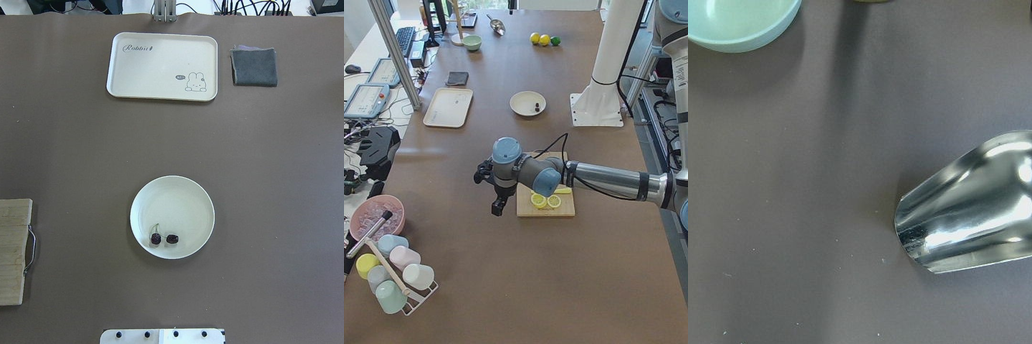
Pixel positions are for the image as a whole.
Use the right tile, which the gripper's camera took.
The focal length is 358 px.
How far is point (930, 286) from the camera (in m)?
0.310
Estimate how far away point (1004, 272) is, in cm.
30.9
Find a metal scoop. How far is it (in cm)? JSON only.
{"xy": [984, 205], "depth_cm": 28.6}
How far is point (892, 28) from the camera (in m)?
0.334
